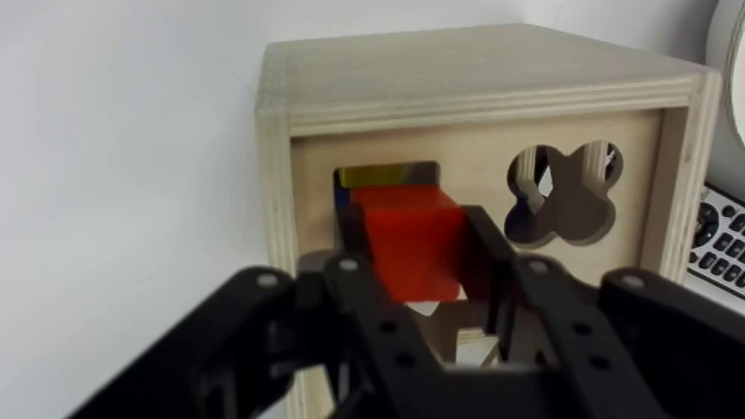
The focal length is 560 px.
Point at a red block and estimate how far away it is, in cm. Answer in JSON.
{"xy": [415, 220], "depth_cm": 16.1}
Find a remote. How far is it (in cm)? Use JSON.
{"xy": [738, 254], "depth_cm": 33.0}
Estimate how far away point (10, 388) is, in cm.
35.5
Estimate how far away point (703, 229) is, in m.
0.322
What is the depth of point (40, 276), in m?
0.328
